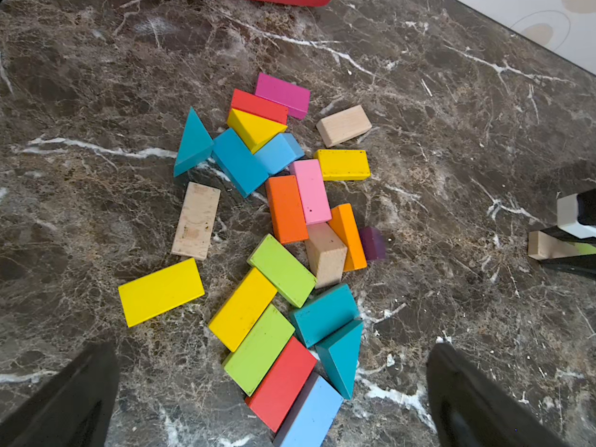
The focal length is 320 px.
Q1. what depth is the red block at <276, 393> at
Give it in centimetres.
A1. about 25.6 centimetres

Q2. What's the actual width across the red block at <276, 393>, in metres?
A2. about 0.030 metres

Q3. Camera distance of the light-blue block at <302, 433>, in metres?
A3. about 0.253 metres

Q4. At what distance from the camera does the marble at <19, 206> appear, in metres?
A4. about 0.254 metres

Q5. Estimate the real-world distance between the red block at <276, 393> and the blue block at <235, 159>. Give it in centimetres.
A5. about 18.9 centimetres

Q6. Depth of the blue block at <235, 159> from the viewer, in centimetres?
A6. about 30.5 centimetres

